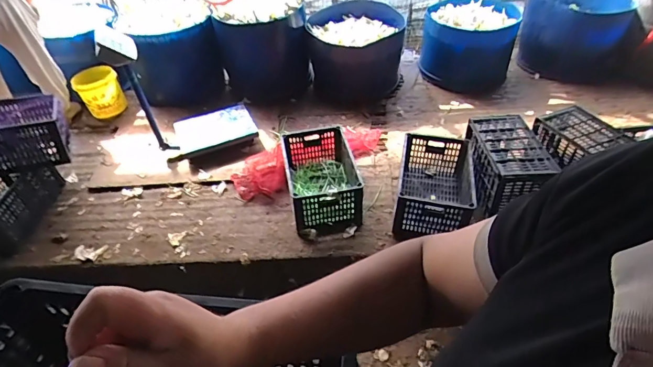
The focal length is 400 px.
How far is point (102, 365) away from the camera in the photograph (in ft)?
0.775

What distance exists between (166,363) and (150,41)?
2.282m

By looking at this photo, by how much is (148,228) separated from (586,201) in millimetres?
1792

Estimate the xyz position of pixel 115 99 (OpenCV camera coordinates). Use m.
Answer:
(-1.226, -0.485, 2.313)

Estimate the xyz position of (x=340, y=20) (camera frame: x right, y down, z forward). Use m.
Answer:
(0.081, -0.952, 2.326)

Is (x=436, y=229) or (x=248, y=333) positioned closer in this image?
(x=248, y=333)

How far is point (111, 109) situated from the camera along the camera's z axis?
7.599 ft

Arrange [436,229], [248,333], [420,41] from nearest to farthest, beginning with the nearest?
[248,333], [436,229], [420,41]

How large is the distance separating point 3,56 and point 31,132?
0.559 meters

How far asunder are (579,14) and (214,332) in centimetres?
217.5

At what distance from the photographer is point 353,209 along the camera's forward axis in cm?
162.6

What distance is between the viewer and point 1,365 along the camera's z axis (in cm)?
48.3

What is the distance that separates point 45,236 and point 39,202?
0.192 meters

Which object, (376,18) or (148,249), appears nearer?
(148,249)

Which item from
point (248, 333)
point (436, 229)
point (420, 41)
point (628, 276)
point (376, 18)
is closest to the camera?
point (628, 276)

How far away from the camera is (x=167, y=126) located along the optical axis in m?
2.132

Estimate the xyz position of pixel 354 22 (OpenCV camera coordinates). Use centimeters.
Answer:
(15.9, -93.0, 231.1)

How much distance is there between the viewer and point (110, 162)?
206.2cm

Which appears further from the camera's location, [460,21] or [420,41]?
[420,41]

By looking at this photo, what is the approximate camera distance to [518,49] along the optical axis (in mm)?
1926

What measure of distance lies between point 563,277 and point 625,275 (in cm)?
3.9

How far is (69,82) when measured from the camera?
7.331 feet

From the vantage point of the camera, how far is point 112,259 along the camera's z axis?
163.8cm
